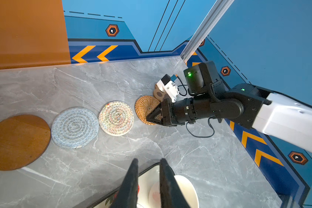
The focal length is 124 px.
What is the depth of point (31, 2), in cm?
27.8
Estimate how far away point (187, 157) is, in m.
0.408
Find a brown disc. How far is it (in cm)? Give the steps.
Position in the image: (14, 142)
Endpoints: (5, 119), (19, 168)
Span in the image = sqrt((19 - 5)**2 + (168 - 119)**2) = 51 px
Real span ~ 11.0 cm
Distance from the camera = focal length * real span / span in the image = 124 * 11.0 / 51 = 26.7 cm
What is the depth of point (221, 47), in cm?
59.6
